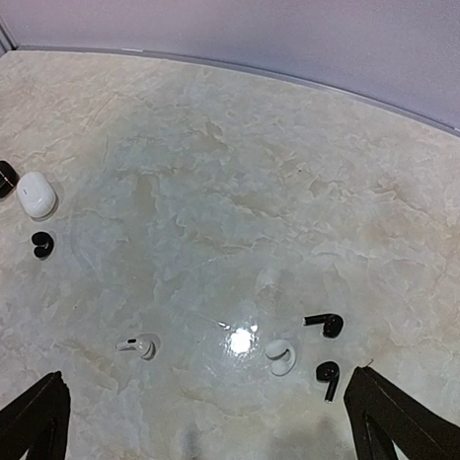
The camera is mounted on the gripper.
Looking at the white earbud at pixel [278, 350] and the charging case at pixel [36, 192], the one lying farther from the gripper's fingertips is the charging case.
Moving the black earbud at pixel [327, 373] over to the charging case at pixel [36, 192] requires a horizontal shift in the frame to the left.
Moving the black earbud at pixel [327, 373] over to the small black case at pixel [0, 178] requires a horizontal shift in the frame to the left.
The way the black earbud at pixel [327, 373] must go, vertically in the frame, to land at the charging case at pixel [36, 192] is up.
